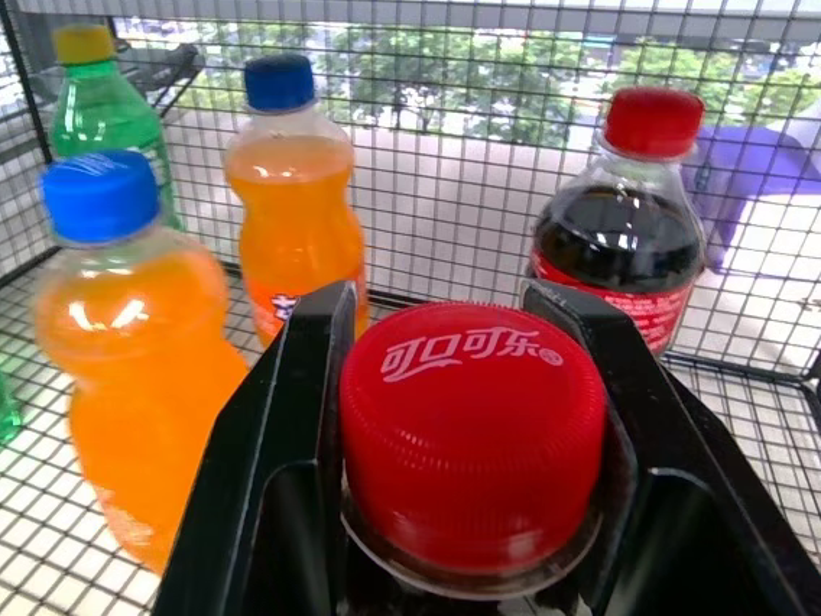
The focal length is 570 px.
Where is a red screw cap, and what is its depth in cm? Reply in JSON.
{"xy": [473, 415], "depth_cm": 6.1}
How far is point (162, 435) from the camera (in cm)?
17.3
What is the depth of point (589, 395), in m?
0.063
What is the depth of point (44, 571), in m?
0.229
